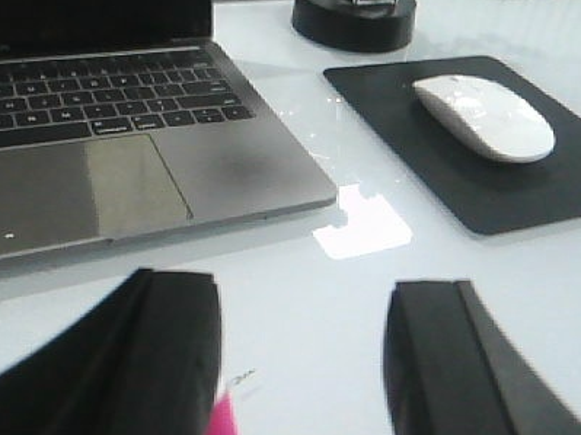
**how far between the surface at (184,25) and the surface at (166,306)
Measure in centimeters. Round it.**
Close to 45 centimetres.

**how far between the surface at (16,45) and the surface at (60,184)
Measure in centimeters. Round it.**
Close to 16 centimetres.

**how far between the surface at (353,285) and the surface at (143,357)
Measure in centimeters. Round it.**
Close to 26 centimetres.

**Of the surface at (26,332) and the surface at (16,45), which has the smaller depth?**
Should be the surface at (26,332).

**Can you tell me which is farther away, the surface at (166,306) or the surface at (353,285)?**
It's the surface at (353,285).

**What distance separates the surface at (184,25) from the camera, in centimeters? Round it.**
52 centimetres.

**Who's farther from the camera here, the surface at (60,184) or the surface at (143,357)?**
Probably the surface at (60,184).

